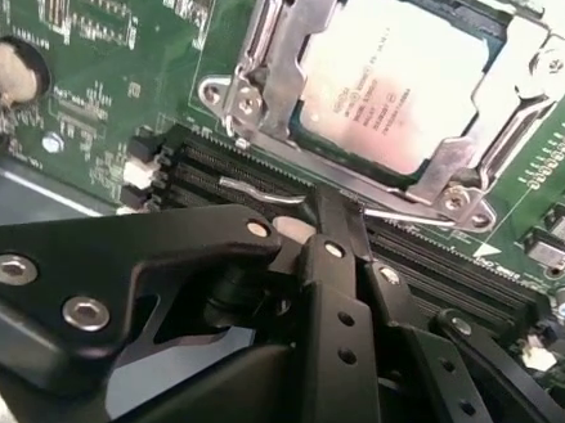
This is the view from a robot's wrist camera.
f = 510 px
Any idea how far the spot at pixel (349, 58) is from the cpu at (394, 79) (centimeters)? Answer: 1.3 cm
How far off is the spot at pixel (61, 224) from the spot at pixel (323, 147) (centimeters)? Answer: 9.3 cm
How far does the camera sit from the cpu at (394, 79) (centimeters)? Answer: 13.9 cm
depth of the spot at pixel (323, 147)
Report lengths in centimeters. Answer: 16.0 cm
